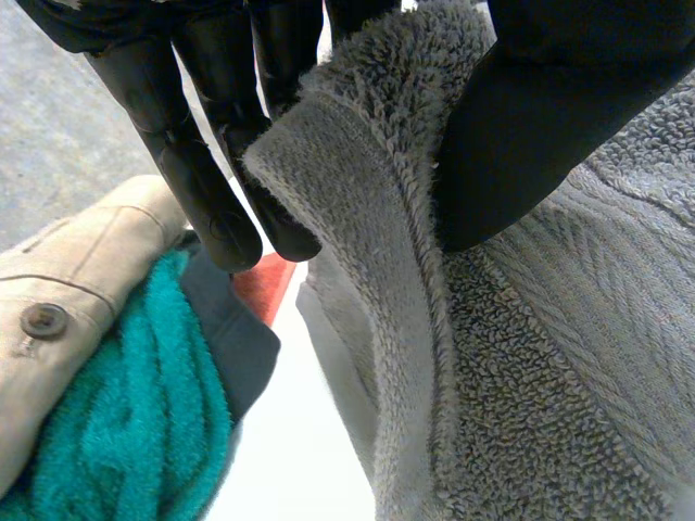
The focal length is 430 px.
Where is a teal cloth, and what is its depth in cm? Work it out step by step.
Pixel: (134, 440)
Edges: (76, 375), (221, 472)
Size in the image = sqrt((221 - 76)^2 + (472 - 375)^2) = 174 px
Actual size: about 7.7 cm
Distance = focal length * actual size / size in the image = 430 * 7.7 / 174 = 19.0 cm
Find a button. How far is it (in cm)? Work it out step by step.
Pixel: (45, 320)
Edges: (44, 303), (44, 339)
Size in the image = 339 - 303 = 36 px
Actual size: about 1.5 cm
Distance = focal length * actual size / size in the image = 430 * 1.5 / 36 = 17.9 cm
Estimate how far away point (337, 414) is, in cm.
18.8
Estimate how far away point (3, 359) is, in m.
0.154
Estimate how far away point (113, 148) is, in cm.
54.2
